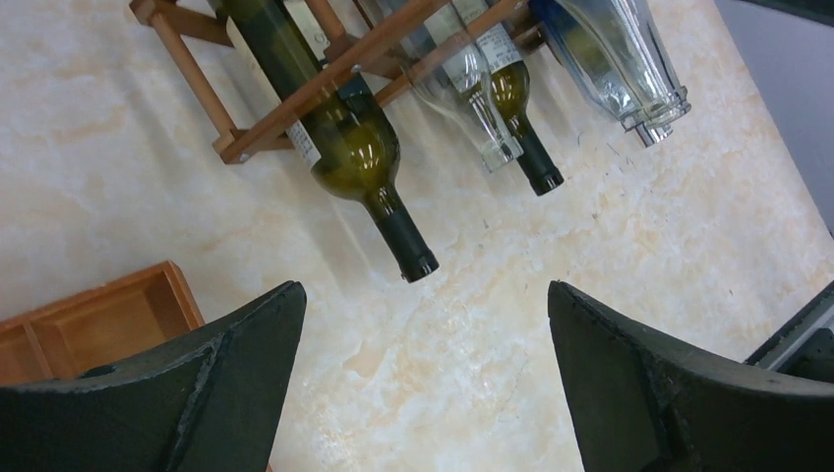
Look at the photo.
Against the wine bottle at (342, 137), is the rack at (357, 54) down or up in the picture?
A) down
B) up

B

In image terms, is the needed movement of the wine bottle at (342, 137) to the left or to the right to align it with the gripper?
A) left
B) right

B

